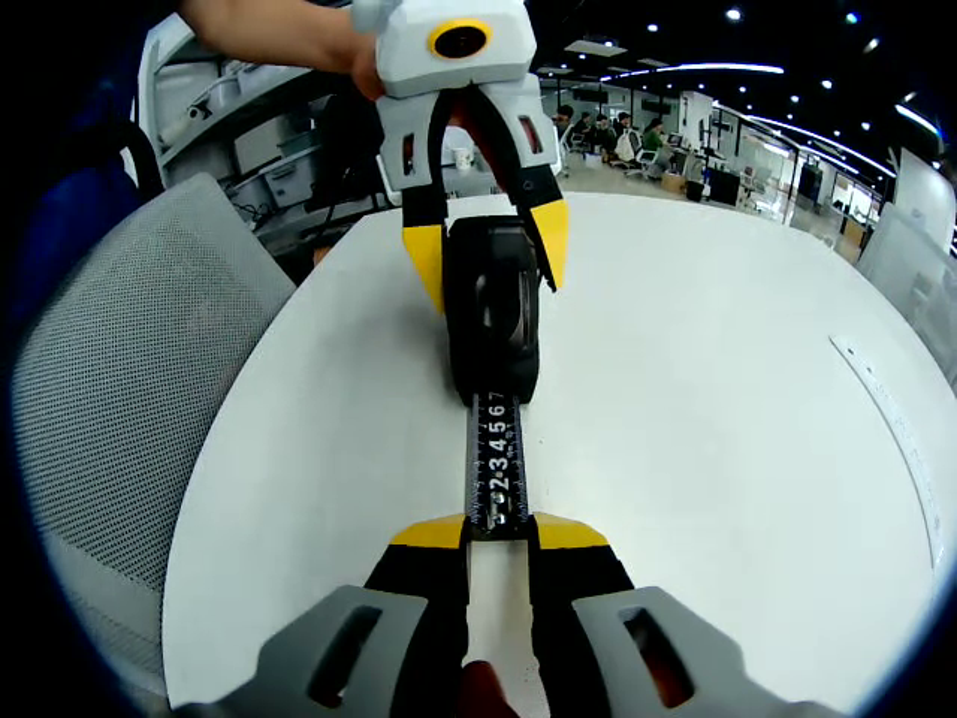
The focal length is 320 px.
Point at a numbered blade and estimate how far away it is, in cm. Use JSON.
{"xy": [497, 462], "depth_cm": 13.1}
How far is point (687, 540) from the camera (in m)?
0.108
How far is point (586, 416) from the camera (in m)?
0.164
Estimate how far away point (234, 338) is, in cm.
23.7
